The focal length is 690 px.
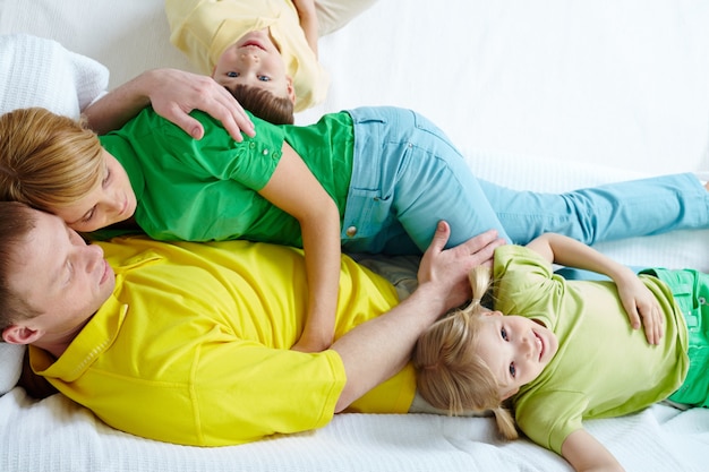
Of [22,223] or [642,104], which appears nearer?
[22,223]

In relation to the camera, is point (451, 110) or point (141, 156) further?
point (451, 110)

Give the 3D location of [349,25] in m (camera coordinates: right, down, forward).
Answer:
(-0.02, -0.63, 2.06)

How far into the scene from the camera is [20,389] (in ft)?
3.94

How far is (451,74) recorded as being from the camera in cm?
203

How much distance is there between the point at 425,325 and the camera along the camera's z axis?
1.34 metres

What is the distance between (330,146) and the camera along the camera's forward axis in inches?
53.0

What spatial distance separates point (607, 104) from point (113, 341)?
1579 millimetres

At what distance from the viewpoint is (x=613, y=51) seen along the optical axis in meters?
2.11

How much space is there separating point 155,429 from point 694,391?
44.1 inches

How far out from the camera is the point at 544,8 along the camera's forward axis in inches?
84.4

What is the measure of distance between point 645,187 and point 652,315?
1.24 ft

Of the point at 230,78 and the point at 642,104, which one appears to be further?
the point at 642,104

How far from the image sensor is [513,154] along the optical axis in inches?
68.8

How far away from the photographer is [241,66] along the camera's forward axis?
1458 mm

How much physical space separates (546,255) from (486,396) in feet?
1.24

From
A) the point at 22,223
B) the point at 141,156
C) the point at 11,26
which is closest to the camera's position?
the point at 22,223

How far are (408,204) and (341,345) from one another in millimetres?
331

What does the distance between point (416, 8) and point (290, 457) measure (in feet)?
4.87

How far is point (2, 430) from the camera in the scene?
101 cm

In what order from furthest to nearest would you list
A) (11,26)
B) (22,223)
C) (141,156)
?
(11,26), (141,156), (22,223)

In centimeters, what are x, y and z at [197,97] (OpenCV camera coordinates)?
(-27, -24, 118)

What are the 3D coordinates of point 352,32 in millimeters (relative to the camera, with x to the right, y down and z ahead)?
(-5, -611, 2059)
